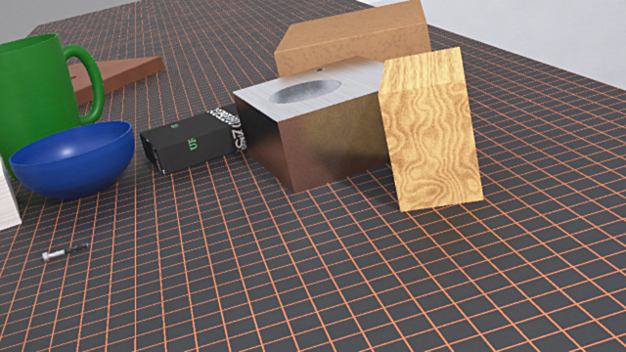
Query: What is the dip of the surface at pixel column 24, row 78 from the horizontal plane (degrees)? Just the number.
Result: 88
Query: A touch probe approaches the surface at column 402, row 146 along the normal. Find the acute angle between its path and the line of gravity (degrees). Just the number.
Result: 90
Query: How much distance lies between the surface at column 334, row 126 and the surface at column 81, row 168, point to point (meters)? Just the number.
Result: 0.175
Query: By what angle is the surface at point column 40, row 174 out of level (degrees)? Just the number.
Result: 84
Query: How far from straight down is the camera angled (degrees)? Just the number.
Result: 70
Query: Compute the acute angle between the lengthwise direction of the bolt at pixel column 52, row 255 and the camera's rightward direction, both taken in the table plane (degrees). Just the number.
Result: 15
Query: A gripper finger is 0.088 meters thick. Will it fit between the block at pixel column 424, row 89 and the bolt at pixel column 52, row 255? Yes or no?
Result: Yes.
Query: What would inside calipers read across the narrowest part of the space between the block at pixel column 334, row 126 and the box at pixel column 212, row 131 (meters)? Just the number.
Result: 0.012
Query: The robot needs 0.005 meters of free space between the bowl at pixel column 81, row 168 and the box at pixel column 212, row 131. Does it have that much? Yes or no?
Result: Yes.
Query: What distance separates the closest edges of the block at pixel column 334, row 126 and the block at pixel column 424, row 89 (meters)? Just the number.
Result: 0.008
